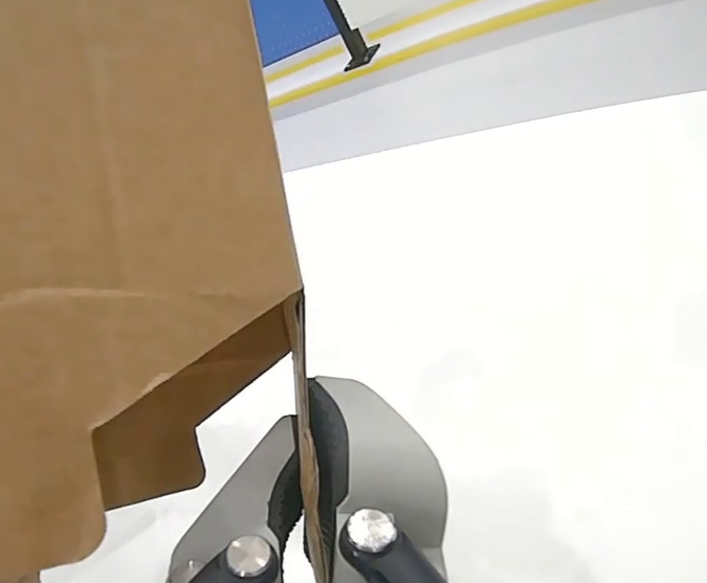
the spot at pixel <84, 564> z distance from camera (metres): 0.38
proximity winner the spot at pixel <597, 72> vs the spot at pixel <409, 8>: spot at pixel <597, 72>
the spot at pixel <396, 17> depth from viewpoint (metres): 2.44
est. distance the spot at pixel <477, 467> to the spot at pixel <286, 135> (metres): 2.41
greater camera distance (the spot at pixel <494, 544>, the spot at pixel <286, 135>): spot at pixel <286, 135>
